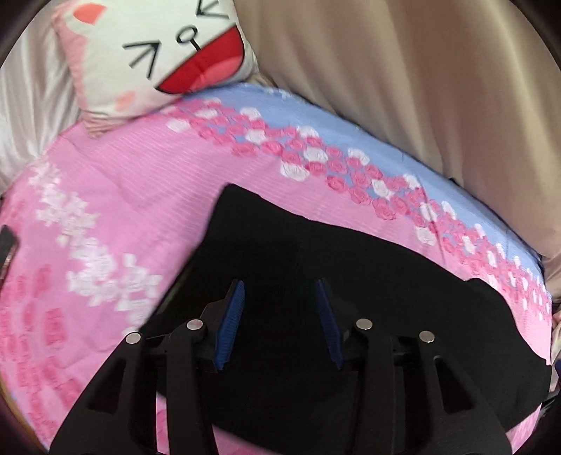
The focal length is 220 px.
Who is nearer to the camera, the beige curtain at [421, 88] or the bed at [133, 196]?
the bed
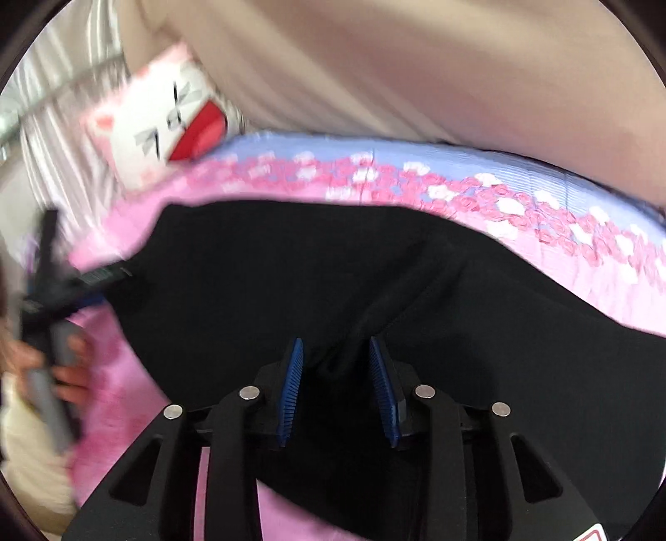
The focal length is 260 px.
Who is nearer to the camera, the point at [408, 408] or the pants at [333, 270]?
the point at [408, 408]
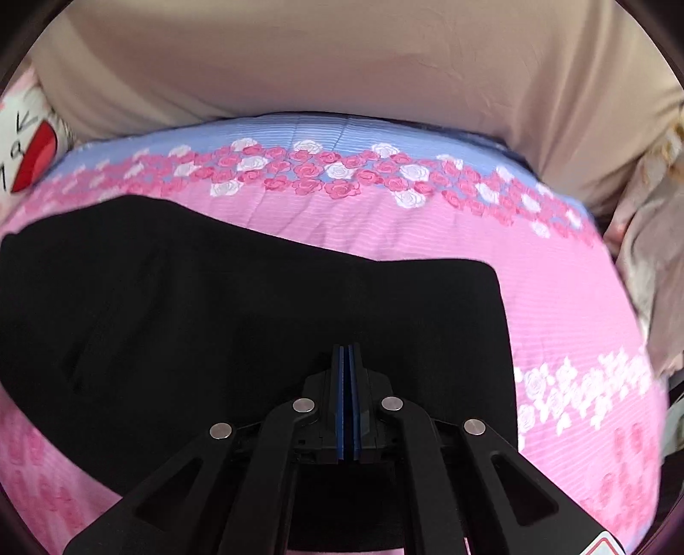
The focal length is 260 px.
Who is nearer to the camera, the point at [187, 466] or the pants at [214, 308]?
the point at [187, 466]
